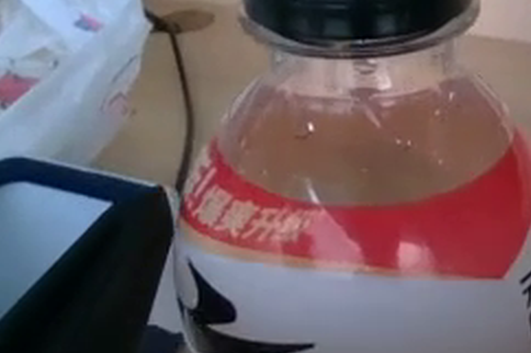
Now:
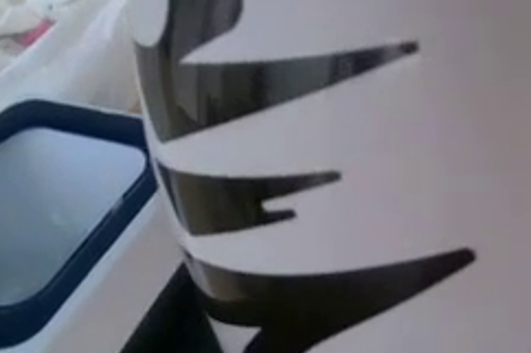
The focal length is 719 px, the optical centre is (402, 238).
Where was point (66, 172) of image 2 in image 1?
[46, 220]
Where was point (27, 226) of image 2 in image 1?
[13, 268]
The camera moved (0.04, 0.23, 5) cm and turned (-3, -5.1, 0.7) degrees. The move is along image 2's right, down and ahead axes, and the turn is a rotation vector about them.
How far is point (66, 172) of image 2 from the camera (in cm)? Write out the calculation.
In image 1: (46, 220)
Lens distortion: small
Without the rotation = (46, 220) rotated by (3, 5.1, -0.7) degrees = (121, 187)
Shift in x = 121 - 66 = 55 px
Pixels from centre = 121 - 402 = -281 px
Depth = (focal length · move right - pixels from centre · move ahead) / shift = (719 · 0.04 - (-281) · 5) / 55 = (28.76 - (-1405)) / 55 = 1433.76 / 55 = 26.1 cm
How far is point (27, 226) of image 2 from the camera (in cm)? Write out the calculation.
In image 1: (13, 268)
Lens distortion: small
Without the rotation = (13, 268) rotated by (3, 5.1, -0.7) degrees = (93, 234)
Shift in x = 93 - 27 = 66 px
Pixels from centre = 93 - 402 = -309 px
Depth = (focal length · move right - pixels from centre · move ahead) / shift = (719 · 0.04 - (-309) · 5) / 66 = (28.76 - (-1545)) / 66 = 1573.76 / 66 = 23.8 cm
